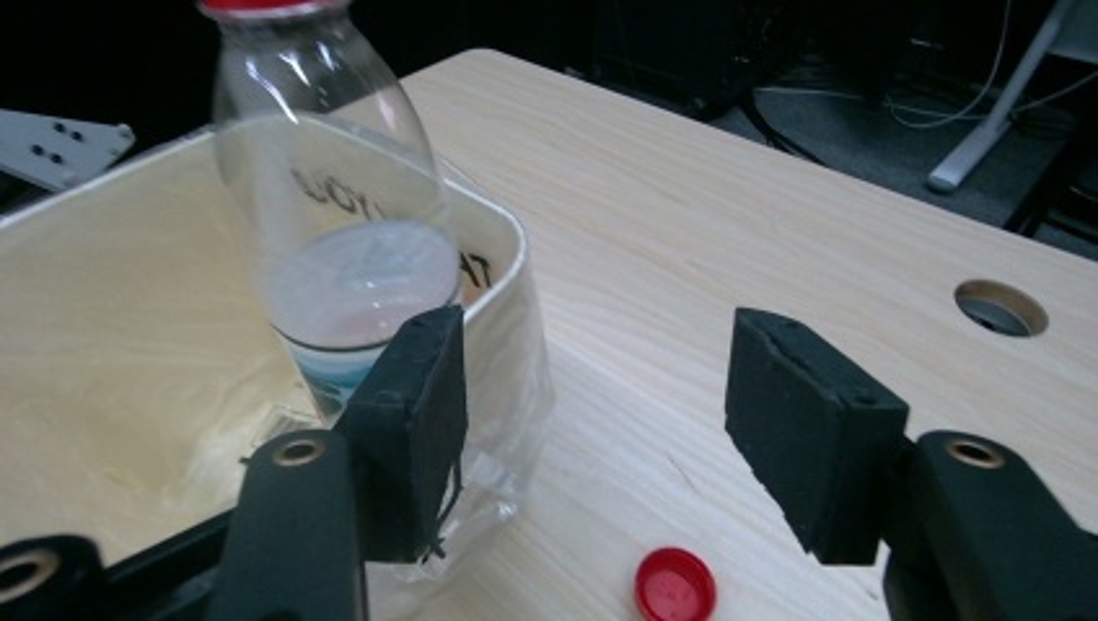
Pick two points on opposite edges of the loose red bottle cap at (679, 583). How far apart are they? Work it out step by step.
True span ≈ 3.2 cm
Edge pixels: (635, 583), (713, 583)
Span in pixels = 713 - 635 = 78 px
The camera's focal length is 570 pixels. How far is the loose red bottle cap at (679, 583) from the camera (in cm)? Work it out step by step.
Depth = focal length * true span / span in pixels = 570 * 3.2 / 78 = 23.4 cm
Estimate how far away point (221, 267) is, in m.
0.253
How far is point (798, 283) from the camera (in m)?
0.364
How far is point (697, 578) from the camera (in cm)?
23.5
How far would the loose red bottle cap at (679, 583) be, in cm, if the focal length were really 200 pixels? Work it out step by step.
Depth = focal length * true span / span in pixels = 200 * 3.2 / 78 = 8.2 cm
